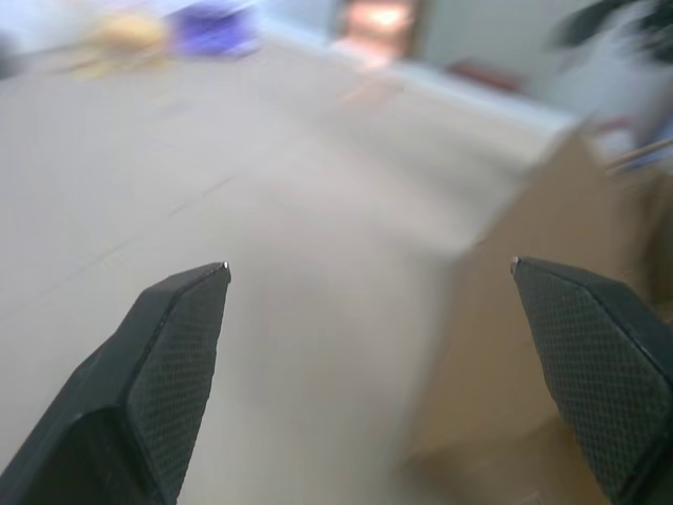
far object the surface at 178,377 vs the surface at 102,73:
the surface at 102,73
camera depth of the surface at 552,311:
8 cm
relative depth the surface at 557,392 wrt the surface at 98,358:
2 cm
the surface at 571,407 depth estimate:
8 cm
